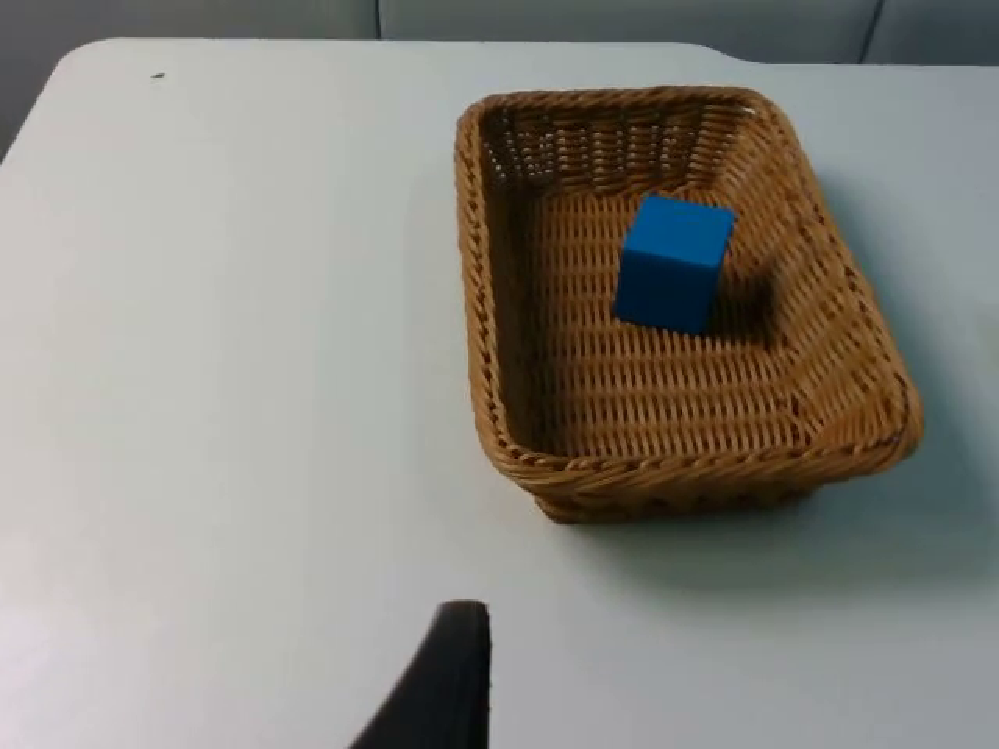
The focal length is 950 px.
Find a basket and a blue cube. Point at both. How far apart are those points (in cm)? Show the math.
Basket: at (486, 359), depth ≈ 45.2 cm
Blue cube: at (671, 262), depth ≈ 50.0 cm
Difference in the image plane ≈ 10.9 cm
Depth difference = 50.0 - 45.2 = 4.8 cm
Total distance = √(difference in the image plane² + depth difference²) = √(10.9² + 4.8²) = 11.9 cm
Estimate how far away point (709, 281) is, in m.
0.50
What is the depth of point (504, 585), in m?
0.44
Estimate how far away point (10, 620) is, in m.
0.43
